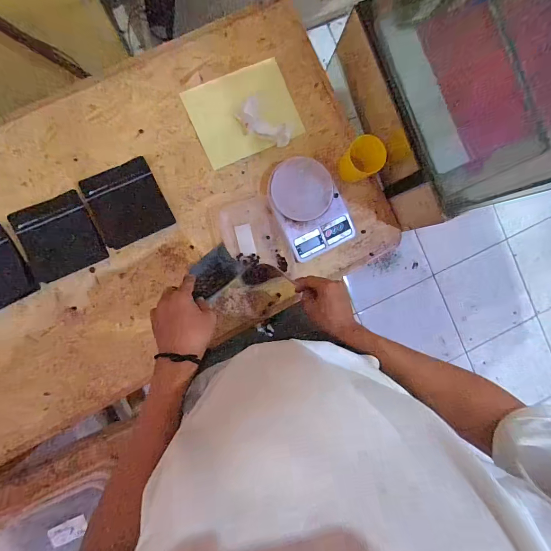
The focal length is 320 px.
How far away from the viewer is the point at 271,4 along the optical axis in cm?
66.7

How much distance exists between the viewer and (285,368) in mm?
341

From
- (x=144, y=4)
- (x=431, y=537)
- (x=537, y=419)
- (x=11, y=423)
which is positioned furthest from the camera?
(x=144, y=4)

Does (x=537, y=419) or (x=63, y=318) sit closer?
(x=537, y=419)

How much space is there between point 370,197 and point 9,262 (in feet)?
2.40

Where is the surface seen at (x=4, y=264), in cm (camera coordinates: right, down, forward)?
(-52.4, -2.1, 62.1)

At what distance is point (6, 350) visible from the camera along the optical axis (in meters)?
0.62

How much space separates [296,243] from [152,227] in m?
0.29

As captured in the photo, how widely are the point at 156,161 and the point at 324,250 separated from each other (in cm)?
38.5

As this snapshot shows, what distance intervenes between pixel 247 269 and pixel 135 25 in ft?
4.04

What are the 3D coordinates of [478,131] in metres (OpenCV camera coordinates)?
(0.341, -0.241, 0.539)

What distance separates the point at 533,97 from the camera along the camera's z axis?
46.2 centimetres

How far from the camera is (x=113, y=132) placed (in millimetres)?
633

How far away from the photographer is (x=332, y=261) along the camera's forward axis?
2.265ft

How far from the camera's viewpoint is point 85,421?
2.111 ft

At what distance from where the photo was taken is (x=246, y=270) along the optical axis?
0.65m

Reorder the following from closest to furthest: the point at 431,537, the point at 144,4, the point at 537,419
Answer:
1. the point at 431,537
2. the point at 537,419
3. the point at 144,4

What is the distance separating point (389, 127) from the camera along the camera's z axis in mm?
705

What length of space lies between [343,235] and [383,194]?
0.13 meters

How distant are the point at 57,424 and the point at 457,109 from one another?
95.2 centimetres

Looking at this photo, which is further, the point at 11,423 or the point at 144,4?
the point at 144,4

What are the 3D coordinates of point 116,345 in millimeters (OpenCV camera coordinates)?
(-319, 141, 642)

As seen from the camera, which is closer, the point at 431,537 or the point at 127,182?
the point at 431,537
